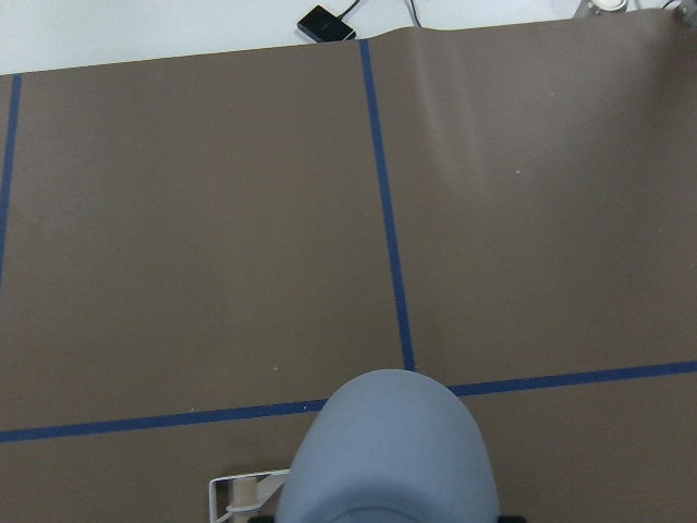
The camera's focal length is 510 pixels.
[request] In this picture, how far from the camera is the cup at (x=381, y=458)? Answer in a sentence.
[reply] That's 14.1 centimetres.
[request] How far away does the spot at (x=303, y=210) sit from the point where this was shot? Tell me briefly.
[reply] Roughly 52.1 centimetres from the viewpoint.
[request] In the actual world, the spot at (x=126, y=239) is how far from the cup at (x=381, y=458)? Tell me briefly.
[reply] Best guess: 45.3 centimetres.
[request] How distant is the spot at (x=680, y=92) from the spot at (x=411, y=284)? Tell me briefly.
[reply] Estimated: 36.7 centimetres.
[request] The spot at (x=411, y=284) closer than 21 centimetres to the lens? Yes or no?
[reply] No.
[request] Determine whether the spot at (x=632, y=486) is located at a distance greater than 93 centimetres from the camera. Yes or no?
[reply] No.
